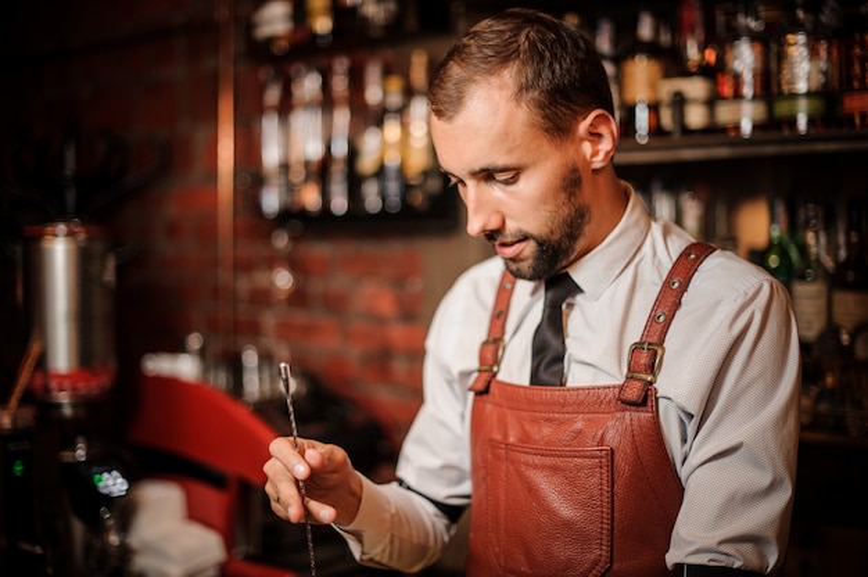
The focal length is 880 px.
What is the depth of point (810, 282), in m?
1.81
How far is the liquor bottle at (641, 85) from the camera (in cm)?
191.3
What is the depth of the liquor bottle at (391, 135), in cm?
243.4
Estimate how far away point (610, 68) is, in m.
1.98
